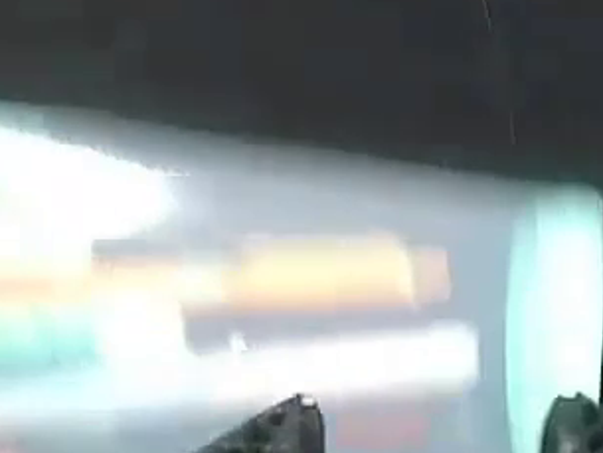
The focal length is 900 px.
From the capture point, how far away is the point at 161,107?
0.283m

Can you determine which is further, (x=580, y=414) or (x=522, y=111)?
(x=522, y=111)

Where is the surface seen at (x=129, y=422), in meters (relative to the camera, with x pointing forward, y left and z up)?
(0.251, 0.047, -0.054)

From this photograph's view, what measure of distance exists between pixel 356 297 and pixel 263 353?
32mm

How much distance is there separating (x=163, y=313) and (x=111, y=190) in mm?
41

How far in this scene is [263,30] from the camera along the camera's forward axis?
0.292 m

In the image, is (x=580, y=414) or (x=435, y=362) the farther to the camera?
(x=435, y=362)

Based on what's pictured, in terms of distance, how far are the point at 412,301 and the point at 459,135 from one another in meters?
0.056

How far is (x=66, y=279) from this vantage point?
0.264 meters

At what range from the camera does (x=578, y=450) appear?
0.112 metres

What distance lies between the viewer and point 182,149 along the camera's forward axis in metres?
0.278

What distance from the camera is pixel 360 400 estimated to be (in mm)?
253

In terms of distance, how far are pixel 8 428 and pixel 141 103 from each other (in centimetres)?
10.2

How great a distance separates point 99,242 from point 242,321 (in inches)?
1.86

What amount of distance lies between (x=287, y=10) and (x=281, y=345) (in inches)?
4.29

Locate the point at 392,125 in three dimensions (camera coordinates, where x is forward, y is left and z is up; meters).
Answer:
(0.281, -0.028, 0.031)

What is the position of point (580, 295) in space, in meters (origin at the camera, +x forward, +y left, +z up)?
(0.263, -0.084, -0.021)

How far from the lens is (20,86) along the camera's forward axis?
28.4 centimetres

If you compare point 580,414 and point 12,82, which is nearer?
point 580,414

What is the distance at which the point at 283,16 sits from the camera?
29.4cm

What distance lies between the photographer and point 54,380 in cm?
25.5
